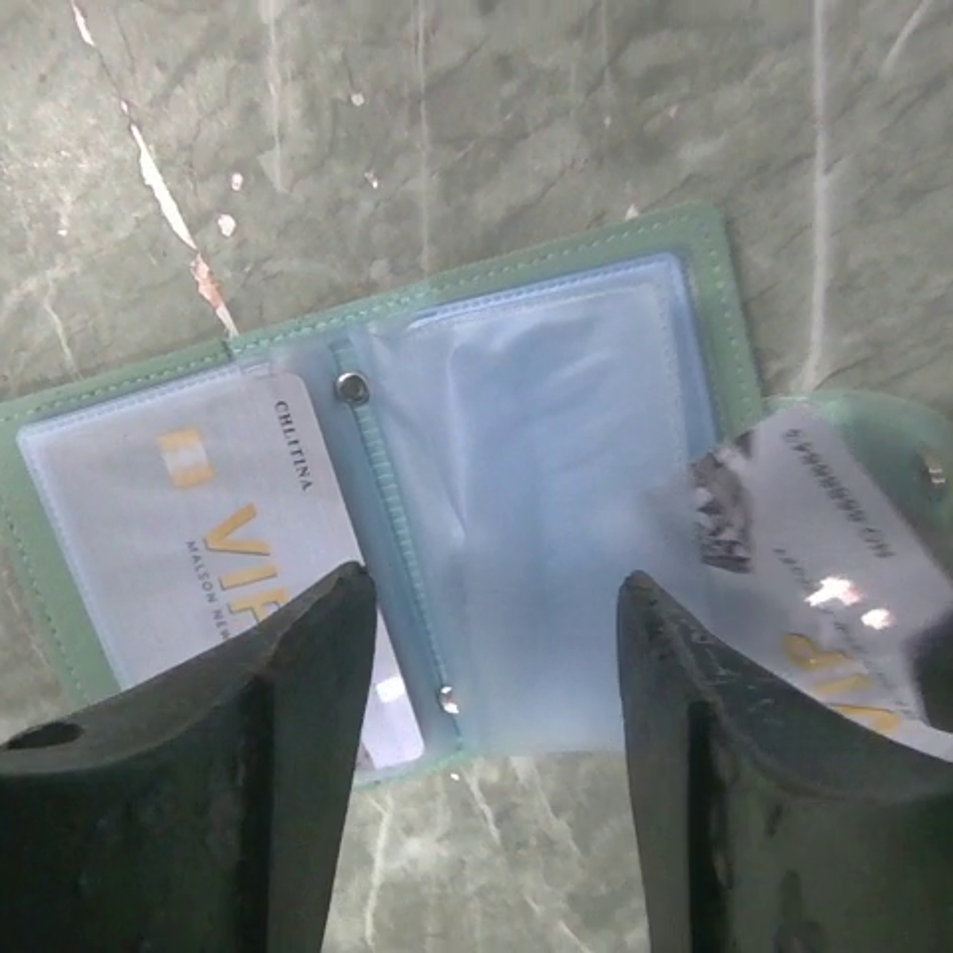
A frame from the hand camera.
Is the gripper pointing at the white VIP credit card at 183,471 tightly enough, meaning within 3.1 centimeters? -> no
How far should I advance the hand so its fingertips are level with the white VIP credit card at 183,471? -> about 1.3 inches
